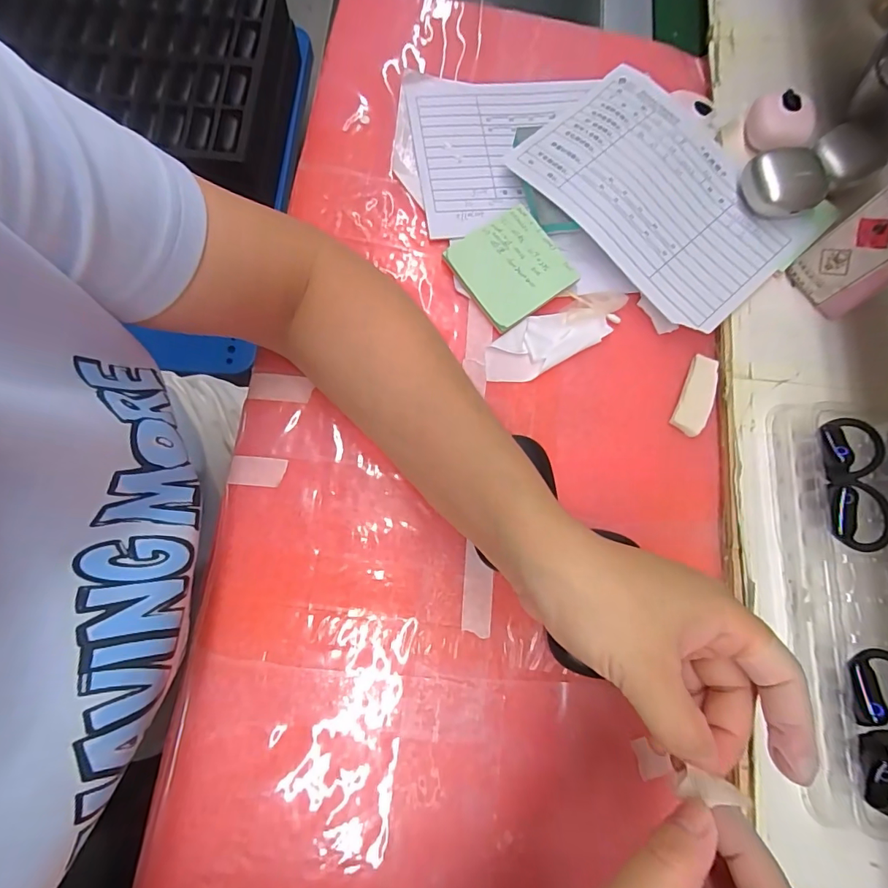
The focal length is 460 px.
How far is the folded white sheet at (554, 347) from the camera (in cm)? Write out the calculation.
Endpoints: (486, 379), (604, 314)
Physical span ≈ 10.1 cm
Span in pixels = √((604 − 486)² + (379 − 314)²) = 135 px
Distance = focal length × physical span / span in pixels = 460 × 10.1 / 135 = 34.4 cm
